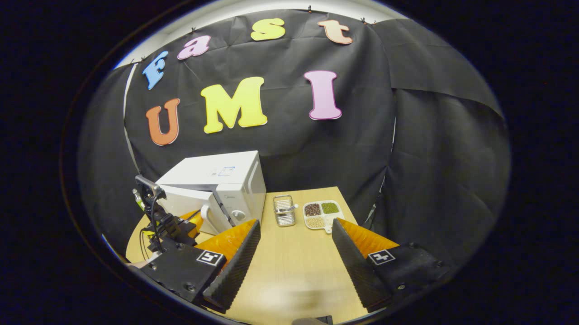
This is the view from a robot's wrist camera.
Q: From the camera, how far is point x=190, y=102, in mm? No need to be exact.
A: 578 millimeters
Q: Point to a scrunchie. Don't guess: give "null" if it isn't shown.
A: null
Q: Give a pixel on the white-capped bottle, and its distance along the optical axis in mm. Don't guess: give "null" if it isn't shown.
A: null
Q: Estimate the distance from the camera to the microwave. [mm] No need to be exact. Don't guess: give "null" if it isn't shown.
A: 453 millimeters
